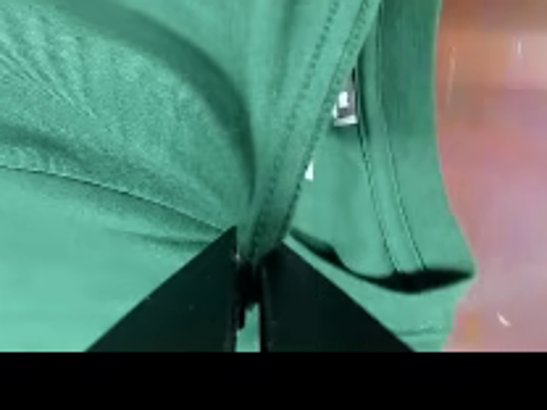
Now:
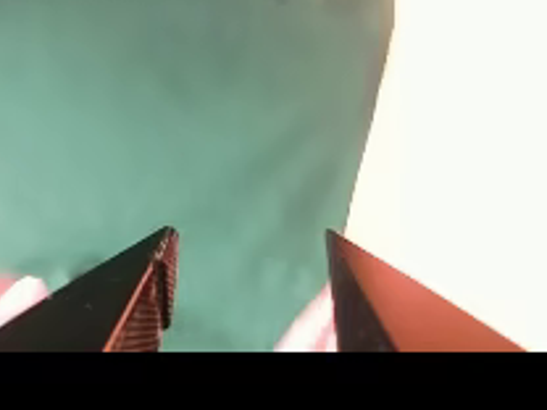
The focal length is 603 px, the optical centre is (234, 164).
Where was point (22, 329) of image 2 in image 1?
on the gripper
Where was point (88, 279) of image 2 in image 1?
on the gripper
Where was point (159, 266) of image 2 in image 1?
on the gripper
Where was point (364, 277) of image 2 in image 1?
on the gripper
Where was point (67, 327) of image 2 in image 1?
on the gripper
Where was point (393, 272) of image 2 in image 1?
on the gripper
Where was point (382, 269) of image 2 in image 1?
on the gripper
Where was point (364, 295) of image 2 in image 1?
on the gripper
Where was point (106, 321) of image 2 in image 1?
on the gripper
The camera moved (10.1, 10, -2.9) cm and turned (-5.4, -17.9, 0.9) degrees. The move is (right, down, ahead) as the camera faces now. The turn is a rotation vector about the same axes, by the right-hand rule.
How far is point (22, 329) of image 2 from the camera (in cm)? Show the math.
Match in image 1: it moves with the camera, so can't triangulate
Depth ≈ 12.8 cm
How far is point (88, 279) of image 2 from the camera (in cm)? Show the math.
Match in image 1: it moves with the camera, so can't triangulate
Depth ≈ 15.0 cm
